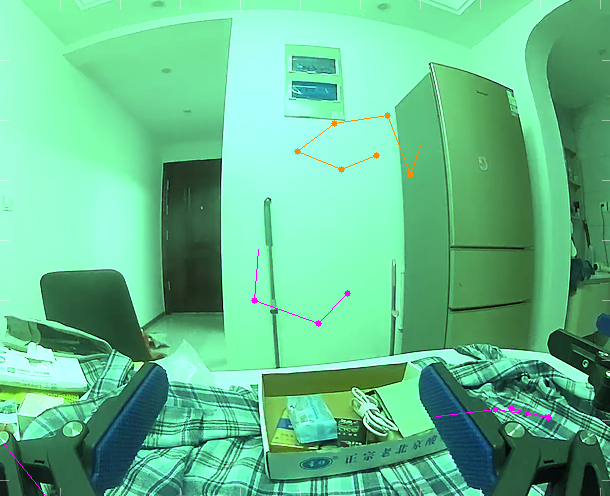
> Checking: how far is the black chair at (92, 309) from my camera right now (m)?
approximately 0.78 meters
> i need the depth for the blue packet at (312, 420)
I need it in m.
approximately 0.28 meters
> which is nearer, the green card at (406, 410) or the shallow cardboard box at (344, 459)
the shallow cardboard box
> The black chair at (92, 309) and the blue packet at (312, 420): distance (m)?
approximately 0.85 meters
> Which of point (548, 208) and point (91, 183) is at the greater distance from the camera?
point (91, 183)
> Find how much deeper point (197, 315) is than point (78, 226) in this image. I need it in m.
approximately 2.01 meters
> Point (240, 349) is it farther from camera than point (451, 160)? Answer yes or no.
yes
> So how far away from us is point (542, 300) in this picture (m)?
approximately 1.27 meters
